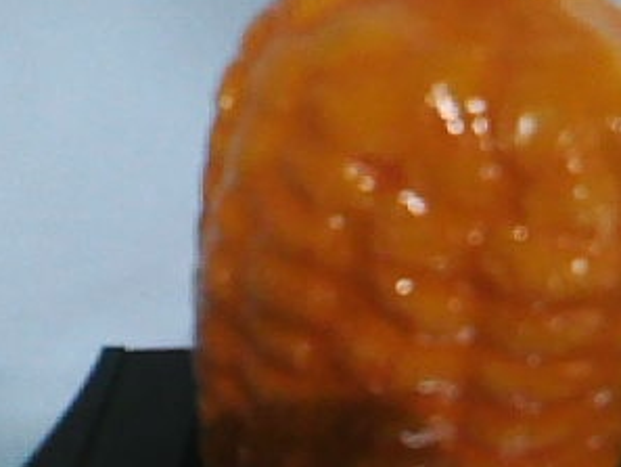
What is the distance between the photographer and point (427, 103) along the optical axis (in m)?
0.082

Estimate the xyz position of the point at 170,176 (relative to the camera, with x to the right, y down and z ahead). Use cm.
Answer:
(-2.9, -1.2, 21.4)

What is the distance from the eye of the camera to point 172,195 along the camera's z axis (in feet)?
0.702

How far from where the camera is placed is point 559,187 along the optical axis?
83mm

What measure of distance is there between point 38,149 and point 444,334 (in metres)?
0.150

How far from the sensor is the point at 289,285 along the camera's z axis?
86 millimetres

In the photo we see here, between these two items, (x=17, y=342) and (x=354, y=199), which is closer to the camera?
(x=354, y=199)

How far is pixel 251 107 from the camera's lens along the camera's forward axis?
88mm

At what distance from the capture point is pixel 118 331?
0.727 ft

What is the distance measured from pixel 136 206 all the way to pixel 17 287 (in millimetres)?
32

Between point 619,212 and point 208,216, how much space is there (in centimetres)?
3.6

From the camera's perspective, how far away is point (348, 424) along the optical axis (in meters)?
0.088

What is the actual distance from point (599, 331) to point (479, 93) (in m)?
0.023

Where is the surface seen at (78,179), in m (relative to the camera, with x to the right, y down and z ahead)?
(-0.048, -0.011, 0.217)

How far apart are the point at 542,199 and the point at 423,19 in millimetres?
18

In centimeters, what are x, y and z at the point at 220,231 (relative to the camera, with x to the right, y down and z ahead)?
(-0.8, 0.0, 9.0)

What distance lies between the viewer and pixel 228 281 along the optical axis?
0.090 m

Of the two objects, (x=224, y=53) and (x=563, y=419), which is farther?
(x=224, y=53)

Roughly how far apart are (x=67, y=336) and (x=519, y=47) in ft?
0.525

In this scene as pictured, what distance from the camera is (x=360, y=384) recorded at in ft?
0.285

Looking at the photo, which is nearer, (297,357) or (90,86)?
(297,357)
